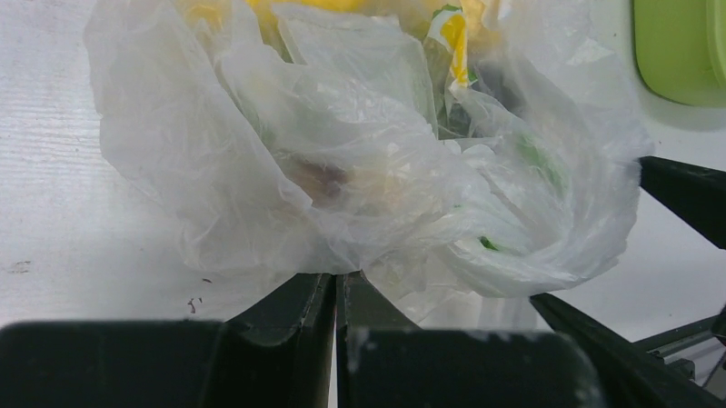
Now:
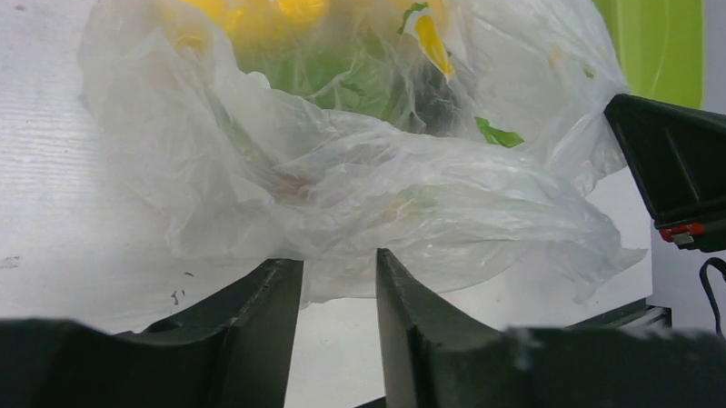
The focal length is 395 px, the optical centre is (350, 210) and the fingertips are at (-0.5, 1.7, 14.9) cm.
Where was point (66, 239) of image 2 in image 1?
[78, 243]
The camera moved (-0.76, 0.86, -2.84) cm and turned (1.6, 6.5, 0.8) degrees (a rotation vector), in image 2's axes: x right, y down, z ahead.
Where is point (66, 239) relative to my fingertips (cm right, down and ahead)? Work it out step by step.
Match in image 1: (78, 243)
Lens distortion: small
With the camera's turn undone = (78, 243) rotated by (-1.6, -6.5, -0.8) degrees = (6, 262)
Parallax in x = 6 - 66 = -60 px
Pixels from centre = 6 - 350 = -344 px
Depth = (focal length · move right - pixels from centre · move ahead) / parallax = (395 · (-0.76) - (-344) · (-2.84)) / (-60) = (-300.2 - 976.96) / (-60) = -1277.16 / (-60) = 21.3 cm
Right of the camera ≈ -15.5 cm
Down from the camera ≈ 1.6 cm
Offset = (right, down, depth) - fingertips = (-15.5, 1.6, 21.3) - (-0.5, 1.7, 14.9) = (-15.0, -0.1, 6.4) cm
If I closed now, would that point be between the fingertips? no
